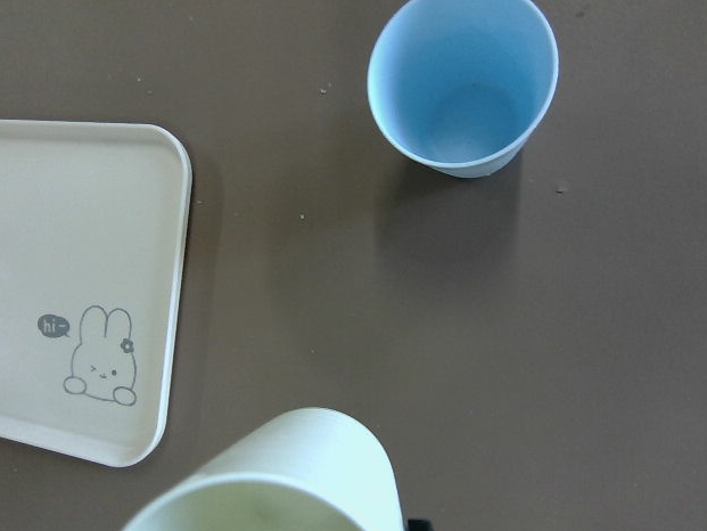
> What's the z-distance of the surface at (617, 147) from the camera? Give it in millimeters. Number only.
272
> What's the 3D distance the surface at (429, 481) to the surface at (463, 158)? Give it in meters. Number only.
0.181
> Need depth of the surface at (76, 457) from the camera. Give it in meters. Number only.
0.362
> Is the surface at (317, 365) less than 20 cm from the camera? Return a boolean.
False
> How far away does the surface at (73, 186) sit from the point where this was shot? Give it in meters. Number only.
0.369
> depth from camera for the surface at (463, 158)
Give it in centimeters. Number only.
29.3
